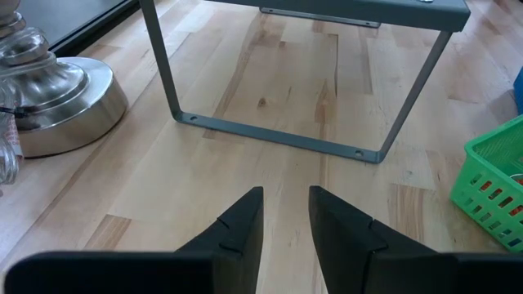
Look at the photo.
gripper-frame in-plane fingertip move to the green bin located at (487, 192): right by 14.4 cm; down by 3.4 cm
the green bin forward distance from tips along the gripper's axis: 6.4 cm
